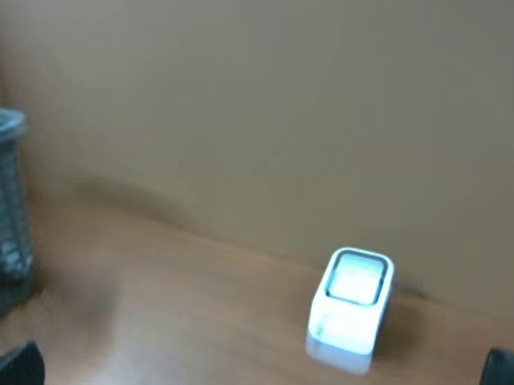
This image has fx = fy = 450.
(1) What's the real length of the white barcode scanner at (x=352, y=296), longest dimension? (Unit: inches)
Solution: Approximately 6.2 inches.
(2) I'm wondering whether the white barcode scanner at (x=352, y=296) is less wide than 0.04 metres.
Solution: no
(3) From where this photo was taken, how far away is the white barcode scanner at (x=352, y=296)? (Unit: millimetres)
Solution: Looks like 596 millimetres.
